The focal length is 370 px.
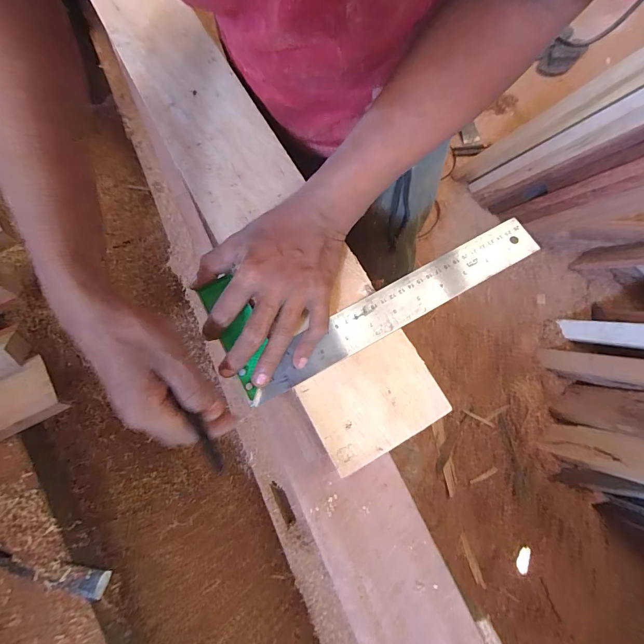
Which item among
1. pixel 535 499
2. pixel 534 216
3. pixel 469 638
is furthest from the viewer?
pixel 534 216

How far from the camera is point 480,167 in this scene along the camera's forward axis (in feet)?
4.300

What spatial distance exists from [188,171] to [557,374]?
1.155m

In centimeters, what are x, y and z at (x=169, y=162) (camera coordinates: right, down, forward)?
(-25.0, -26.0, 60.1)

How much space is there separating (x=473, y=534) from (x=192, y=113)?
1.167 meters

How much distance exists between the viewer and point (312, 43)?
0.248m

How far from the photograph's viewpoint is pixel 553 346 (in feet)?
3.735

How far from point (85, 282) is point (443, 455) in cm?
107.3

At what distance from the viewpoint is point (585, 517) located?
3.039ft

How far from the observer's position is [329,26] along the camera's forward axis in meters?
0.227

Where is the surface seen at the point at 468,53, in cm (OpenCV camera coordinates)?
(10.1, -18.5, 25.3)

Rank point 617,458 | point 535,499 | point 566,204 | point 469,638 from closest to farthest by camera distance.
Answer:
point 469,638
point 617,458
point 535,499
point 566,204

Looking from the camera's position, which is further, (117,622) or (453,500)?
(453,500)

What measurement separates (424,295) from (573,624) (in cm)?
106.6

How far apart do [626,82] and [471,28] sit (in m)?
0.890

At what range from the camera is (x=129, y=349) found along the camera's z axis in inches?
9.75

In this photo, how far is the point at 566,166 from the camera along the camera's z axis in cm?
102.9

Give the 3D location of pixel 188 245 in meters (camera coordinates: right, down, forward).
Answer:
(-0.226, -0.130, 0.623)

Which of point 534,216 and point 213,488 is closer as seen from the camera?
point 213,488

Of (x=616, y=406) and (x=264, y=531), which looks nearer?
(x=264, y=531)

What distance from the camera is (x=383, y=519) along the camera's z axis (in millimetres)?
436

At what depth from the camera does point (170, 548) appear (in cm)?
69.5

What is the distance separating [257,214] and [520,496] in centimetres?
106.3
